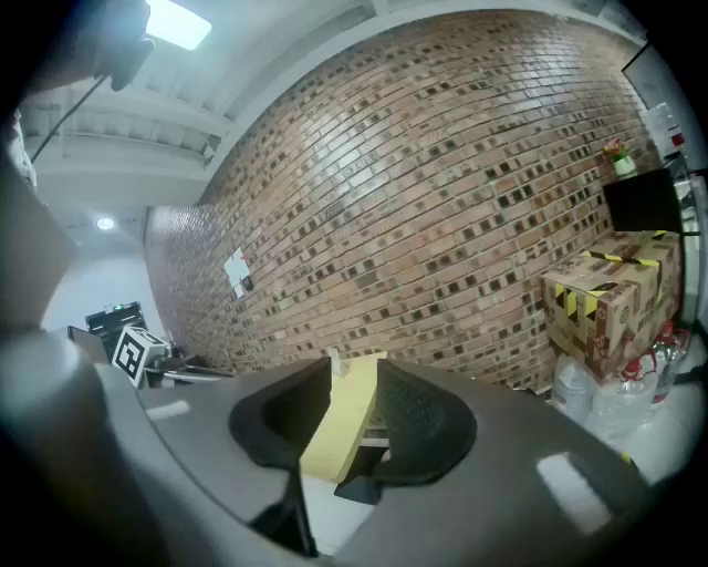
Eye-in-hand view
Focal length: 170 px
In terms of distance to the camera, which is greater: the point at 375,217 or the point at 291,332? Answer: the point at 291,332
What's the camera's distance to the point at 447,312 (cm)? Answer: 66.8 centimetres
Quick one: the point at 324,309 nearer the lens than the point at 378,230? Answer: no
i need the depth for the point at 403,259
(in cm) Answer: 69.9 centimetres
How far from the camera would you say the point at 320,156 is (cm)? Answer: 73.6 centimetres
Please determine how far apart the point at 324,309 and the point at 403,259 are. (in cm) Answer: 48.8 centimetres
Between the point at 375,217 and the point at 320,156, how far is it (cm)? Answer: 44.2 centimetres
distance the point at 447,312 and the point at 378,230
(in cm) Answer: 47.2 centimetres
